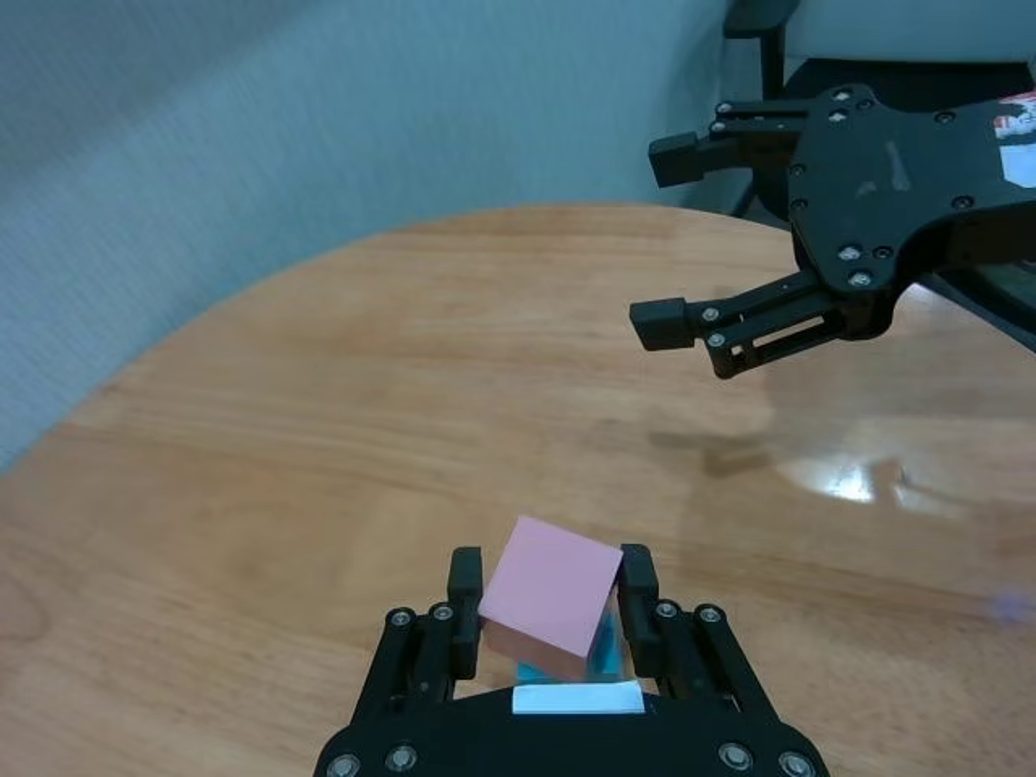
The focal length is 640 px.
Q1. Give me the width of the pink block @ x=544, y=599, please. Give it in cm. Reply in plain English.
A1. roughly 2.9 cm

